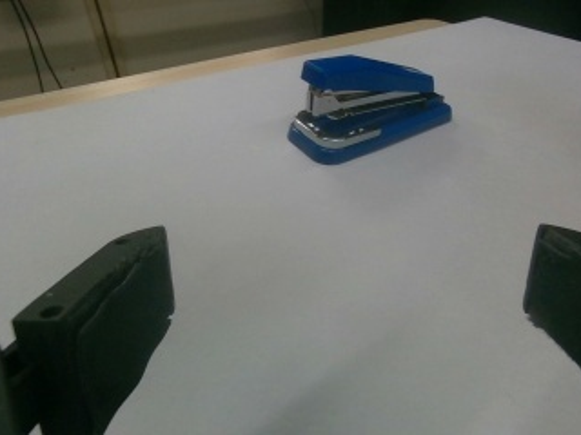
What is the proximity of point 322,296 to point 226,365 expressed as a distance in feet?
0.174

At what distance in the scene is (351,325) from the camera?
0.566ft

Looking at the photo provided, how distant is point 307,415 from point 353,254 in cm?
8.6

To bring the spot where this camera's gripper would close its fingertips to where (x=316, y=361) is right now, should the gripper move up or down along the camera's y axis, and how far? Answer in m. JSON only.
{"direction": "down", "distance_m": 0.051}

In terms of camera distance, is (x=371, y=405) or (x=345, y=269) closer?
(x=371, y=405)

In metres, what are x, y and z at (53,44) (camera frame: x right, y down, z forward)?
(-0.713, -0.523, 1.211)

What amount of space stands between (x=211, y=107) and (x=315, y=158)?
11.8cm

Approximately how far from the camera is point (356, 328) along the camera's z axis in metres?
0.171

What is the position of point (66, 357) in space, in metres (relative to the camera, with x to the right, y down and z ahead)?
(-0.033, 0.021, 0.060)

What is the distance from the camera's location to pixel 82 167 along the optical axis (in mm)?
268

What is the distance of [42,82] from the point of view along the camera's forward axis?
1.212 meters

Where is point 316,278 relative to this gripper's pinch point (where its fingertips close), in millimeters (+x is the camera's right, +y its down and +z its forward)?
(-1, 22, 80)

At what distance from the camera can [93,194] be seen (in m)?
0.245

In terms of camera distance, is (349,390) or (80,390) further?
(349,390)

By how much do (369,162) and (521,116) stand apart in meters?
0.158

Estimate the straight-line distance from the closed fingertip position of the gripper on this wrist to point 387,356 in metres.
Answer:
0.074

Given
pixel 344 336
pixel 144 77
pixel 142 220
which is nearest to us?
pixel 344 336

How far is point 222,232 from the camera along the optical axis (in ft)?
0.718

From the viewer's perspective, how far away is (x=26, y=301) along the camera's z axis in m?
0.184

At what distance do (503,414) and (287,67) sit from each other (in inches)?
14.12

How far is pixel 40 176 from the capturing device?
261 millimetres

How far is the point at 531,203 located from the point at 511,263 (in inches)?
2.37

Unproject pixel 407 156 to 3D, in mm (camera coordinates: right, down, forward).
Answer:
(84, -43, 277)

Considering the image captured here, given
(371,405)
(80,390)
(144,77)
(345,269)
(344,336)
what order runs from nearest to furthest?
1. (80,390)
2. (371,405)
3. (344,336)
4. (345,269)
5. (144,77)

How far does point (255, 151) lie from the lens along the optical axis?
28.4 centimetres

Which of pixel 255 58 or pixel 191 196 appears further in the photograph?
pixel 255 58

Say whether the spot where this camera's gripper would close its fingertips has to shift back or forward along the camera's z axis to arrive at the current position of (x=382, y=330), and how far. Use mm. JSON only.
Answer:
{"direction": "forward", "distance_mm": 57}
